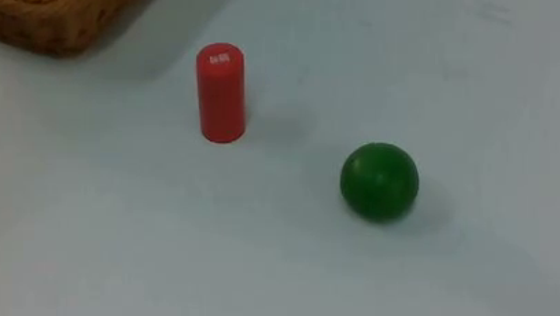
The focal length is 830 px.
Q: Jaw opening for the green ball?
1) 1.1 inches
2) 4.4 inches
3) 1.7 inches
4) 2.7 inches
A: 3) 1.7 inches
